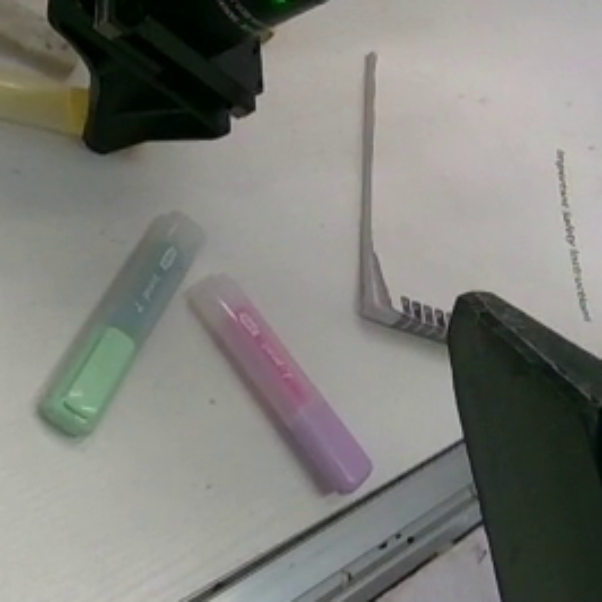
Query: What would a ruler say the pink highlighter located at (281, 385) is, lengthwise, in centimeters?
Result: around 11.8cm
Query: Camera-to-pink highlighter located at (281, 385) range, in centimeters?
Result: around 41.4cm
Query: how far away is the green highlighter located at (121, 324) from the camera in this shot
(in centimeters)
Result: around 38.7cm
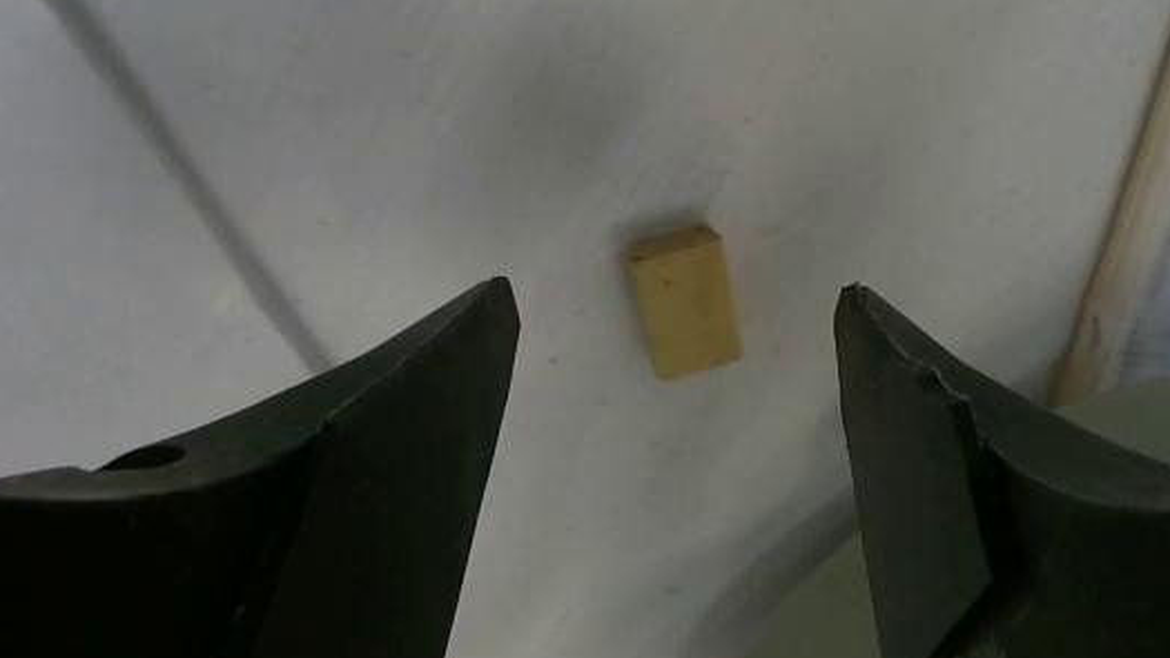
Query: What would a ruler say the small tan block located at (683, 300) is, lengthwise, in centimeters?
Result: around 3.8cm
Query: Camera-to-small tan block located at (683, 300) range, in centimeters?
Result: around 20.5cm
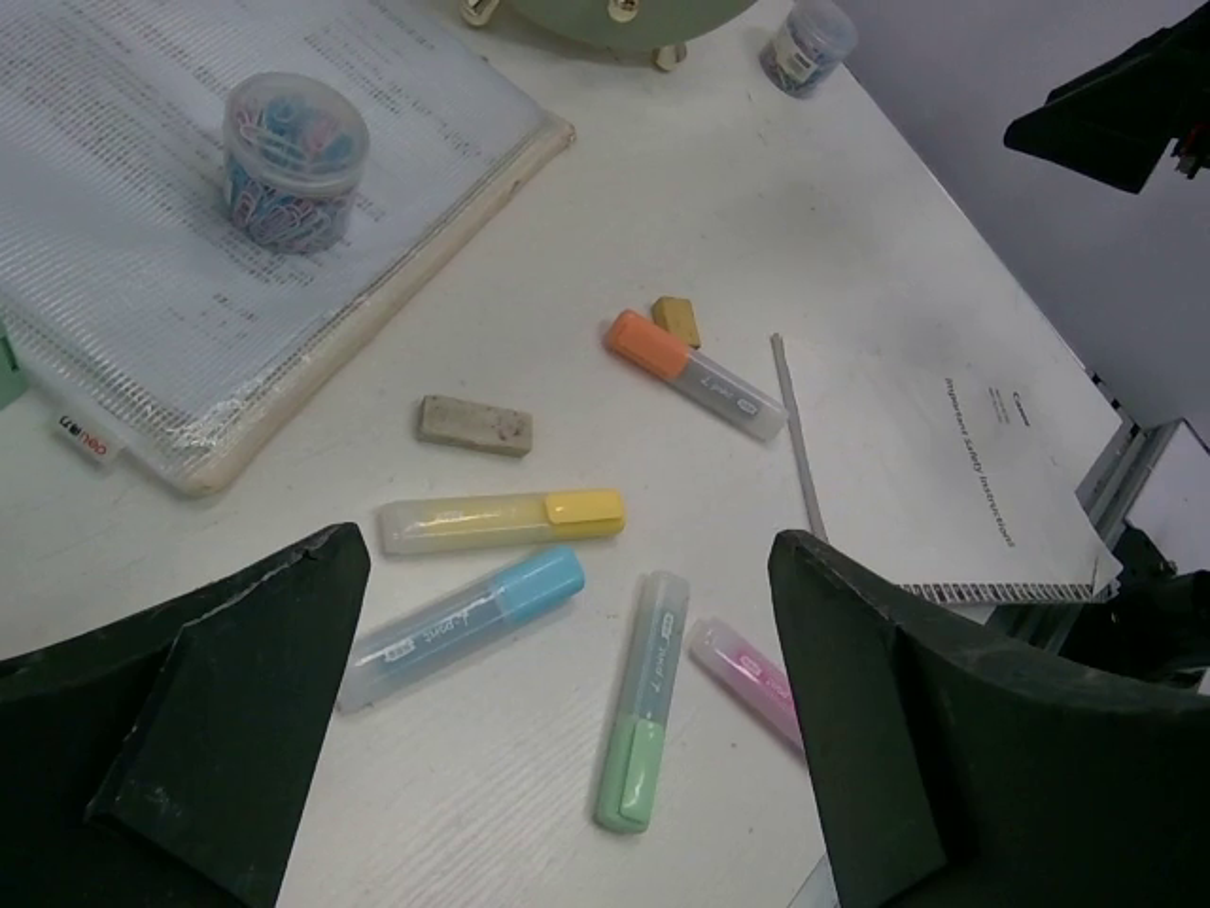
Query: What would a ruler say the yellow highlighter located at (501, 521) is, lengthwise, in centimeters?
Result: around 11.7cm
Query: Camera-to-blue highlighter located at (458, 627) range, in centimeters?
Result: around 31.0cm
